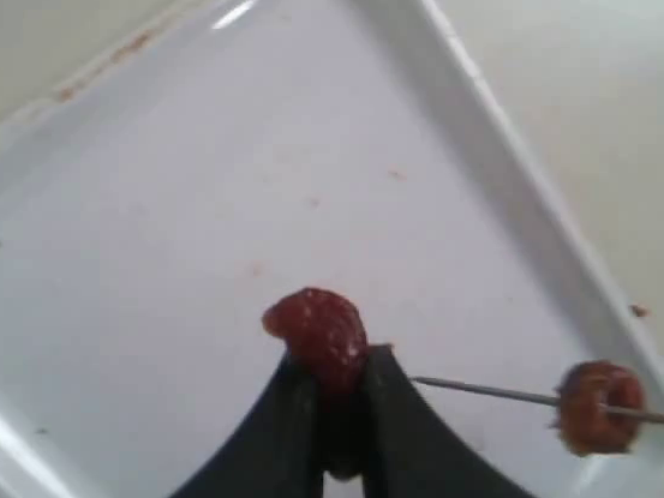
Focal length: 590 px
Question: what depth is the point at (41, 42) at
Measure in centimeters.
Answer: 16.7 centimeters

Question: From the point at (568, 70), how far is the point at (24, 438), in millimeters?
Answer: 225 millimeters

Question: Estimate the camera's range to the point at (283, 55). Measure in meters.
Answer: 0.191 meters

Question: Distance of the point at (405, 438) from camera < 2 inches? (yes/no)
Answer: no

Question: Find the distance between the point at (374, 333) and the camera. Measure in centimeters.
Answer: 20.4 centimeters

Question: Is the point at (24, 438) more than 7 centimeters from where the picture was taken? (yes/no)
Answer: yes

